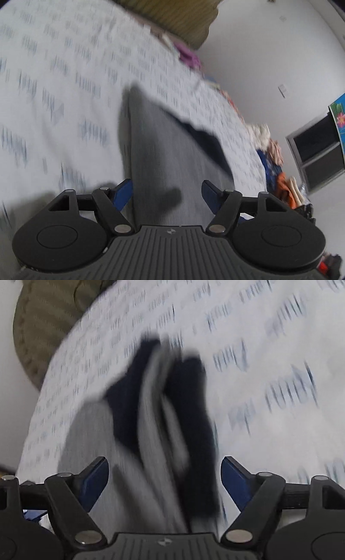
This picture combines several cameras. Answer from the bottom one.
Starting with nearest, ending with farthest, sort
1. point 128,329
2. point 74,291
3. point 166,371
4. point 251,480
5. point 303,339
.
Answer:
point 251,480 < point 303,339 < point 166,371 < point 128,329 < point 74,291

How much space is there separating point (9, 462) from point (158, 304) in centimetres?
115.0

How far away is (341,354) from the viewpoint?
122 mm

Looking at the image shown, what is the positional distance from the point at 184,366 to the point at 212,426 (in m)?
0.078

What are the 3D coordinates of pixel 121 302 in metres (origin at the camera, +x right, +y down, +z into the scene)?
(-0.113, -0.258, 0.513)

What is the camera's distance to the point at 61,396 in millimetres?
559

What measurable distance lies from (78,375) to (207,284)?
1.150 feet

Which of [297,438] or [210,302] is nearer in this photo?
[297,438]

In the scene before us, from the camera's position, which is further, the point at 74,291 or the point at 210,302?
the point at 74,291

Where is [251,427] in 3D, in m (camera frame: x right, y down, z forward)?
(0.051, 0.005, 0.159)

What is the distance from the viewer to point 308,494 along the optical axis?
8.0cm

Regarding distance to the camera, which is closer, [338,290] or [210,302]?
[338,290]

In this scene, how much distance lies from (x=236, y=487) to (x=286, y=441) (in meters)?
0.045

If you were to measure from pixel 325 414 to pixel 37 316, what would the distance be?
114.1cm

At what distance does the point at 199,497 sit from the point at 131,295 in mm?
452

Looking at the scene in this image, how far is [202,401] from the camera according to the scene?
0.666 feet

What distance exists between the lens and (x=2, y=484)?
78 millimetres

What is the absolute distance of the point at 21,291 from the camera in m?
0.859

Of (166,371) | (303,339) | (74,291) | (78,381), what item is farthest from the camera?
(74,291)

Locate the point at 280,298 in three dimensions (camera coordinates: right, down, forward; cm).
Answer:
(8.7, -9.5, 17.3)

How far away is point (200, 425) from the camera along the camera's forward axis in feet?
0.635

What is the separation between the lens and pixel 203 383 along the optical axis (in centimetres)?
21.1

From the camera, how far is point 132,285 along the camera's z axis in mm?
507
